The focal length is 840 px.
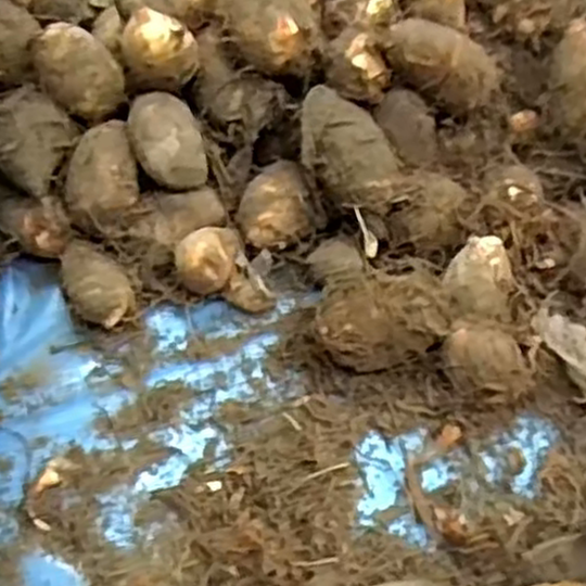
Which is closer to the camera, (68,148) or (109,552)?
(109,552)

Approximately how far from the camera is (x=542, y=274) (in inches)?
16.07

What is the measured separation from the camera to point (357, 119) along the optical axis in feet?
1.31

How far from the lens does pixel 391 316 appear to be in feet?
1.22

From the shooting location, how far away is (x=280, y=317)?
0.41 m

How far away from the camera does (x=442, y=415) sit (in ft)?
1.27

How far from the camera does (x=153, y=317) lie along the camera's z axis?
16.08 inches

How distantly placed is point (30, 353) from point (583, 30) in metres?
0.31

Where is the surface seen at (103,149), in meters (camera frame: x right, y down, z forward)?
(-0.089, -0.067, 0.391)

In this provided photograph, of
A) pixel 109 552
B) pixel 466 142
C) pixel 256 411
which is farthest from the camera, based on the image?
pixel 466 142

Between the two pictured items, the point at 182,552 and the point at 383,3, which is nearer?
the point at 182,552

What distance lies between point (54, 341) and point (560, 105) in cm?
27.0

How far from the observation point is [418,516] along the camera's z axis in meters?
0.37

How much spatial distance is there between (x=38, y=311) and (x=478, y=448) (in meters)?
0.22

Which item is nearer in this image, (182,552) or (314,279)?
(182,552)

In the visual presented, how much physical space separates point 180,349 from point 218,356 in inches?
0.77

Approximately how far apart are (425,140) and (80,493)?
0.764 ft

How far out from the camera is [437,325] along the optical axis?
0.38 m

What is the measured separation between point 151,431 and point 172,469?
20 millimetres

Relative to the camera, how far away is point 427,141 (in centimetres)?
41.6

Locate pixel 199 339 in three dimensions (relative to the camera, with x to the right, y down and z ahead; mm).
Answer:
(-45, 22, 402)

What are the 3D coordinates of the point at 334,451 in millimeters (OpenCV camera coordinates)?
(19, 71, 376)

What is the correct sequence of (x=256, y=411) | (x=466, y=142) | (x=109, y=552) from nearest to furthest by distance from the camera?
(x=109, y=552) < (x=256, y=411) < (x=466, y=142)
